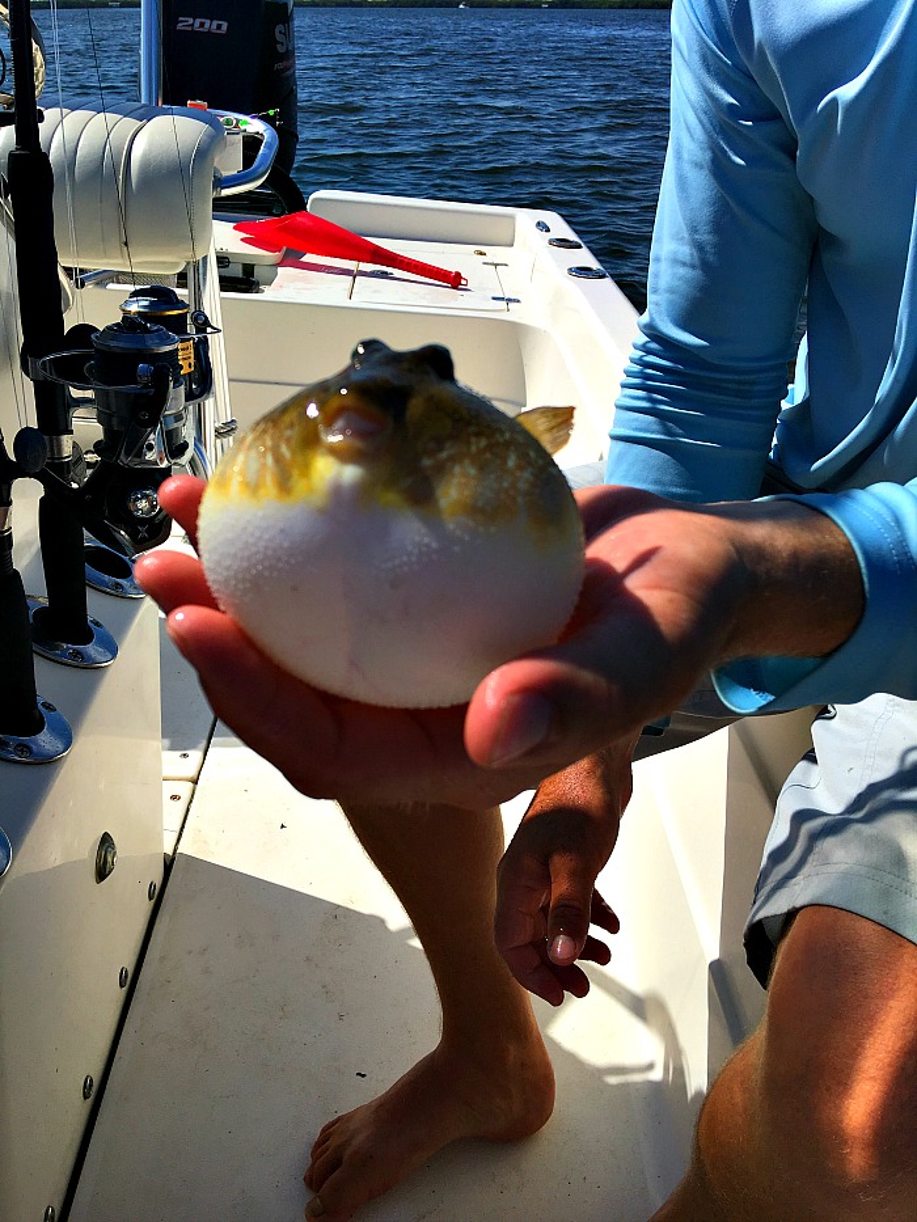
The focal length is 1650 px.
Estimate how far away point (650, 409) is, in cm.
96.6
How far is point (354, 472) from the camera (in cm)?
54.1
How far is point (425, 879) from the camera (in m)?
0.895
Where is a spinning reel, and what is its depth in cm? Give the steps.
Location: (135, 411)
Endpoints: (114, 548), (156, 286)
Size in pixels = √((156 − 114)² + (548 − 286)²) = 265 px
True size ≈ 14.0 cm
Distance from the camera = focal length × true size / size in pixels = 1650 × 14.0 / 265 = 87.2 cm
